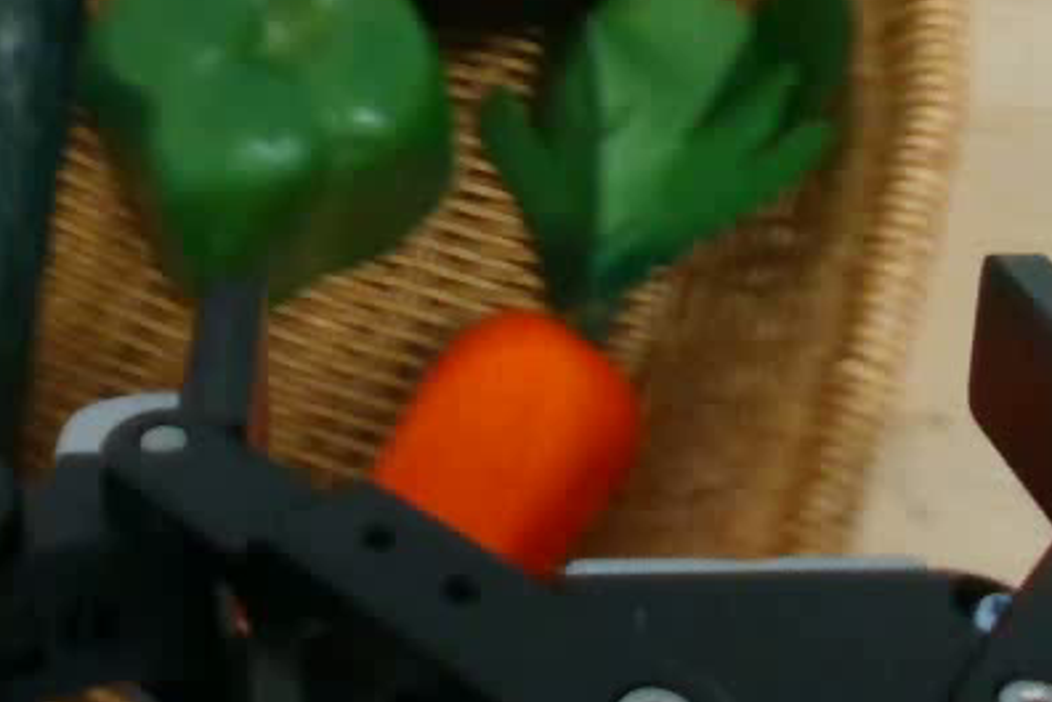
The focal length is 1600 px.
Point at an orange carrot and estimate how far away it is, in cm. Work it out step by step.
Location: (516, 434)
Endpoints: (425, 374), (615, 492)
Size in the image = sqrt((615 - 425)^2 + (492 - 374)^2) = 224 px
True size: about 4.1 cm
Distance from the camera = focal length * true size / size in the image = 1600 * 4.1 / 224 = 29.3 cm
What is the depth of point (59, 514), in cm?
13.6
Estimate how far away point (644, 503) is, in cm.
31.1
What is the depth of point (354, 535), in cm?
11.6
